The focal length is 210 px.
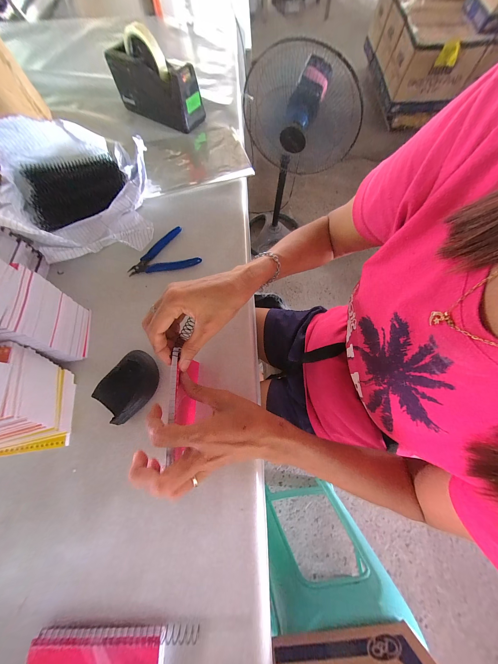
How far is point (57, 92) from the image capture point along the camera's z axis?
1.835 feet

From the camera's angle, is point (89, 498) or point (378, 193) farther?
point (89, 498)

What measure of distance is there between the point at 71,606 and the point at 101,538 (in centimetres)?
5.7

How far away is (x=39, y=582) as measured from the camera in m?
0.233

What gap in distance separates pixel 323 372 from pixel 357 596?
18.80 inches

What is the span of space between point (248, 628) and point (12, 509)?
302mm

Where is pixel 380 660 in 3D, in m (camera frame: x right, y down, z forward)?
(0.210, 0.526, 0.338)

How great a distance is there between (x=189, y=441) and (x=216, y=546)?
0.152 meters

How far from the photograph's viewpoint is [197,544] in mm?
243

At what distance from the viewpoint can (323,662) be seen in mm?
341

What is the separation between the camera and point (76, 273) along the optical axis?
1.154ft

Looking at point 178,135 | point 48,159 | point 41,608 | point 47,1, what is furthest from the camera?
point 47,1

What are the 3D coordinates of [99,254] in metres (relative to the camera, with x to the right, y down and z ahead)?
(-0.254, -0.131, 0.358)

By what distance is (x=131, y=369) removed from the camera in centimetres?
28.6

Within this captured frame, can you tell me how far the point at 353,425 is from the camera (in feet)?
1.207

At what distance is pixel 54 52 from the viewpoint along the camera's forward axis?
0.713 metres

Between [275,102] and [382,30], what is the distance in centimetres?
132.8

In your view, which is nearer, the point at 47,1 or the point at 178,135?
the point at 178,135

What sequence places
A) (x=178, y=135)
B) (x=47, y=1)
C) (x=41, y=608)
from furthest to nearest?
(x=47, y=1)
(x=178, y=135)
(x=41, y=608)

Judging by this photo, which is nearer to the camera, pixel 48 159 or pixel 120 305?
pixel 120 305

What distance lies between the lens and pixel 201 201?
16.49 inches

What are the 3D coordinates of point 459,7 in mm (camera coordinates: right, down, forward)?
(1116, -1724, 1122)

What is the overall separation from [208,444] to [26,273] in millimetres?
293
